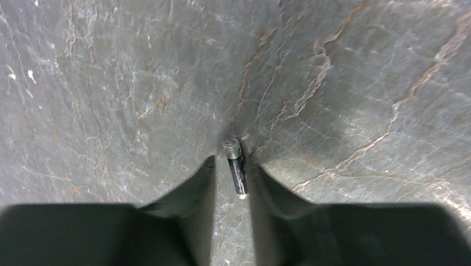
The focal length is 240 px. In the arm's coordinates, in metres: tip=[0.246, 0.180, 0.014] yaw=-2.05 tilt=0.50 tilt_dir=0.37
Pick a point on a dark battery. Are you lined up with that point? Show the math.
Dark battery: pixel (235, 169)
Spot straight below the gripper: (232, 161)
Gap right in the picture ~ 0.002 m
Gap up in the picture ~ -0.006 m
Picture right, in the arm's axes = (cos(yaw), sin(yaw)) = (cos(-2.05), sin(-2.05)) = (-0.461, -0.887)
Picture up, in the arm's axes = (-sin(yaw), cos(yaw)) = (0.887, -0.461)
Move = gap right * picture right + gap up * picture up = 0.002 * (-0.461, -0.887) + (-0.006) * (0.887, -0.461) = (-0.006, 0.001) m
Goal = tip + move = (0.246, 0.180) + (-0.006, 0.001) = (0.240, 0.181) m
Length of the move = sqrt((-0.006)**2 + 0.001**2) = 0.006 m
Lined up (within 0.02 m)? 0.006 < 0.02, so yes
